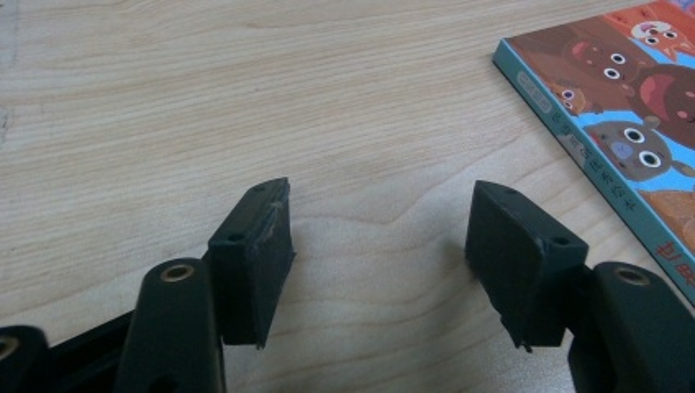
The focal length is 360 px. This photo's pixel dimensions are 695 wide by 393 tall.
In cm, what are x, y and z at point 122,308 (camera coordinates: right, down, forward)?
(-6.3, 3.1, 9.9)

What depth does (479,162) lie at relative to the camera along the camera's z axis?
4.87 inches

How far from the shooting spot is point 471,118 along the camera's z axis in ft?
0.438

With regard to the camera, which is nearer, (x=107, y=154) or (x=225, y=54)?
(x=107, y=154)

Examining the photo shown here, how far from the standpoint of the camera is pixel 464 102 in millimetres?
137

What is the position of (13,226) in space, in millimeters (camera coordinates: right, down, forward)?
(-105, 9, 111)

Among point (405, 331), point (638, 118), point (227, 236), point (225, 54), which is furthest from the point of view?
point (225, 54)

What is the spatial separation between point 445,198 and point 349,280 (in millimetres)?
41

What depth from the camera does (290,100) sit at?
0.450 feet

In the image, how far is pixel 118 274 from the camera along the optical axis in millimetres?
104

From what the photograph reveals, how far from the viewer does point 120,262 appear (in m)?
0.106

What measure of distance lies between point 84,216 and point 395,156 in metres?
0.104

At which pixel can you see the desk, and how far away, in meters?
(246, 99), 0.138 meters

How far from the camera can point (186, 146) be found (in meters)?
0.126

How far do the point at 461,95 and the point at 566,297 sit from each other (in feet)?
0.302

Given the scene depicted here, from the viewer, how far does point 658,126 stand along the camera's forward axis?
122 millimetres

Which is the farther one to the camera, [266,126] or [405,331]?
[266,126]

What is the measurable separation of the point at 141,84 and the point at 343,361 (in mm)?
129
